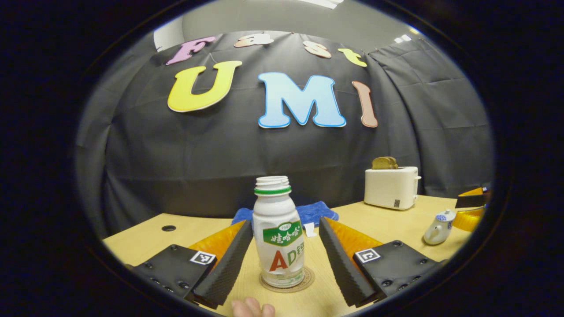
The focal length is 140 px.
Pixel 298,97 has a depth from the camera of 54 centimeters.
Along the camera's viewing axis, pixel 316,210 is 46 centimeters out.
The camera sees pixel 262,72 at a depth of 51 centimeters.
